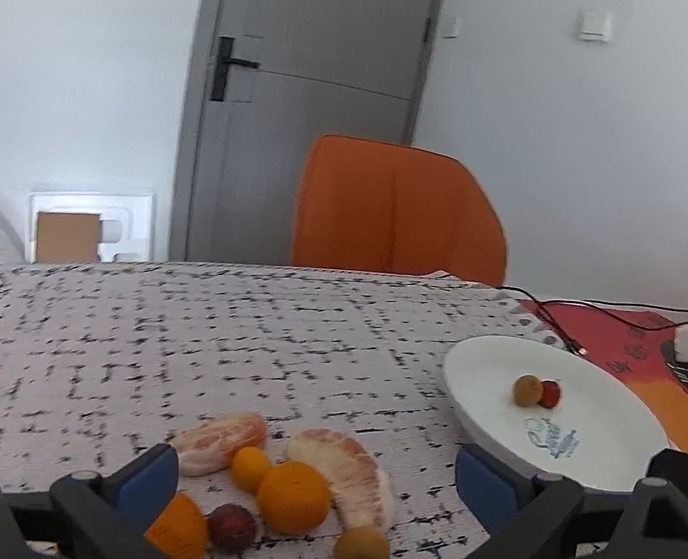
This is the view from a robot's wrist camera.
(1) How far does the point at (174,152) sit from the point at (52,2)? In feet, please.
Solution: ~2.4 feet
(2) Do you think the point at (174,152) or the point at (381,139) is closer to the camera?
Solution: the point at (174,152)
(3) Which one is closer up, the point at (416,116) or the point at (96,540)?
Solution: the point at (96,540)
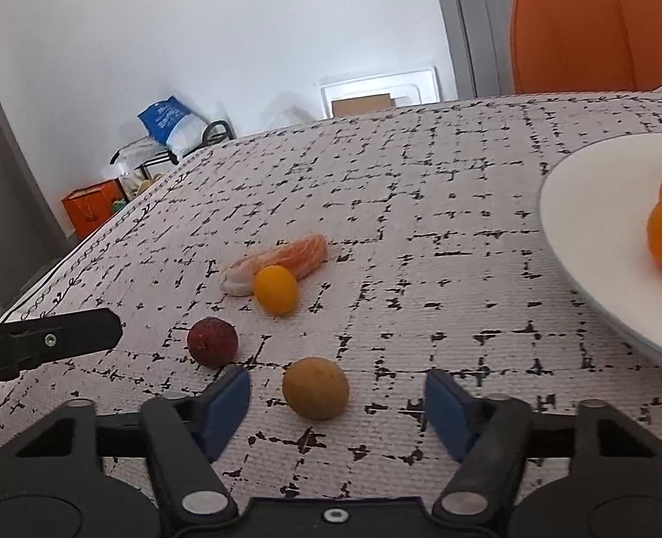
(4) How far does the point at (267,331) sit from the point at (124,61)? In feet, please.
Solution: ~6.9 feet
(5) Do you think the point at (504,181) or the point at (267,331) is closer to the camera?
Solution: the point at (267,331)
(6) Which one is closer up, the point at (552,288) or the point at (312,185)?
Solution: the point at (552,288)
